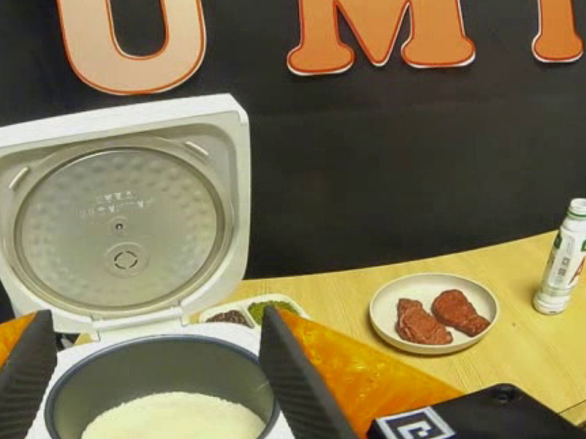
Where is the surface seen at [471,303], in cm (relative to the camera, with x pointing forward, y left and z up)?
(68.0, -30.7, -16.6)

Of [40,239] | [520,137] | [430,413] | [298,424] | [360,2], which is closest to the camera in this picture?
[430,413]

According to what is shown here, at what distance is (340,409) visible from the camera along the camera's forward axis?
0.322 feet

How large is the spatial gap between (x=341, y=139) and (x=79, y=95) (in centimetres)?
53.2

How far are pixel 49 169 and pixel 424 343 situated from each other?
0.561 m

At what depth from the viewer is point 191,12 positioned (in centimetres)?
67.6

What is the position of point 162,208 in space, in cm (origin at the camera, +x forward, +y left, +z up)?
(37.8, 11.7, 1.0)

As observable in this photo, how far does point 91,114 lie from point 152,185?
8.8 cm

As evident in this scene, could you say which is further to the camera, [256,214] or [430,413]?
[256,214]

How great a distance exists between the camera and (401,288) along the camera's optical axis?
0.757 meters

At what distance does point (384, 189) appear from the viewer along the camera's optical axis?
2.662 ft

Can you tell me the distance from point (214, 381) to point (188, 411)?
0.050 metres

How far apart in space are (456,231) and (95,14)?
0.869 meters

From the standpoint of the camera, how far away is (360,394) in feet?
0.349

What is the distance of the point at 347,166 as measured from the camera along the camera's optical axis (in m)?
0.790

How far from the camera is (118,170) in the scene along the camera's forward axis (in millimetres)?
338

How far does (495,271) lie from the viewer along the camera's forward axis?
31.15 inches

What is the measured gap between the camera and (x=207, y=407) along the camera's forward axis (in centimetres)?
45.1

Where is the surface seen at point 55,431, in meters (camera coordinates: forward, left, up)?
(0.299, 0.180, -0.223)

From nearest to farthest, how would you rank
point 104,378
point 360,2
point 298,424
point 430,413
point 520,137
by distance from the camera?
1. point 430,413
2. point 298,424
3. point 104,378
4. point 360,2
5. point 520,137

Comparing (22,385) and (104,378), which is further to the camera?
(104,378)

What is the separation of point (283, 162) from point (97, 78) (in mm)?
409

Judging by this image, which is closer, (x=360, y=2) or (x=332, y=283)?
(x=360, y=2)
